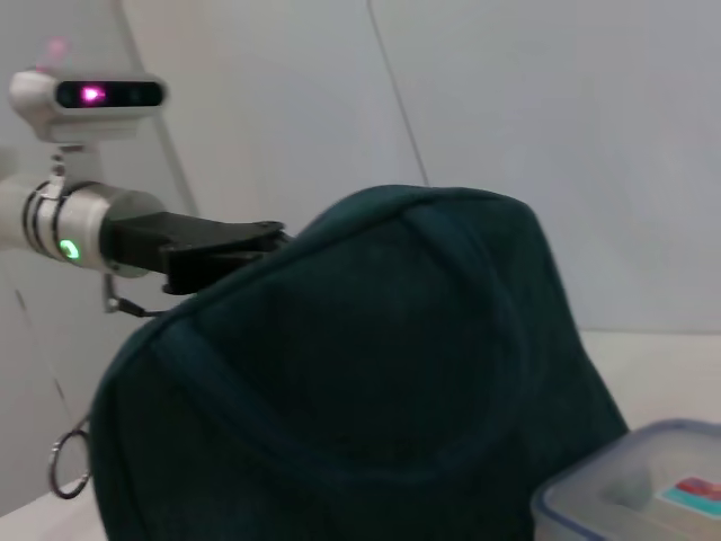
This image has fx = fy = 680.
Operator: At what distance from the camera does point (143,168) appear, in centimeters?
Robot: Roughly 141.3 cm from the viewpoint.
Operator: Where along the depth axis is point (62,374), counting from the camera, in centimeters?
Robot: Looks like 135.6 cm.
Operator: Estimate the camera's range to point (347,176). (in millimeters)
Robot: Roughly 872 mm.
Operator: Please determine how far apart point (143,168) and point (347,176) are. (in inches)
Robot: Somewhere around 27.6 in.
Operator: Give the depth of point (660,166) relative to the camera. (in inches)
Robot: Estimated at 20.3 in.
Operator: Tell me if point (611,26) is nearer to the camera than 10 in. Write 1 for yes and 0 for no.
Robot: 0
